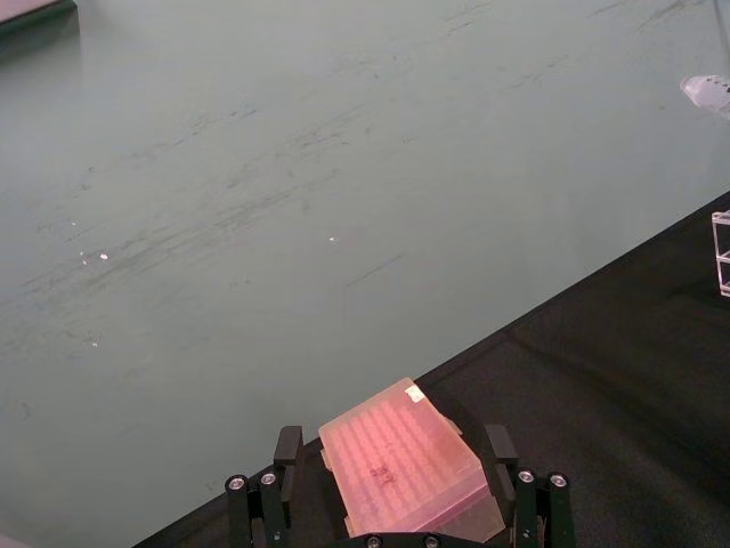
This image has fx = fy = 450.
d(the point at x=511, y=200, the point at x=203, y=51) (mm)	564
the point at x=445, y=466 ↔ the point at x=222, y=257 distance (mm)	518
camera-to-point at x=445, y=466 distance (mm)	246
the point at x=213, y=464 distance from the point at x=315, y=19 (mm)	710
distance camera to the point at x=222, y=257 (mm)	676
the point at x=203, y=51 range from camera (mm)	614
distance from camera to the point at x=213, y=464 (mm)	735
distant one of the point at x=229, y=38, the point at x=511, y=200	point at x=511, y=200
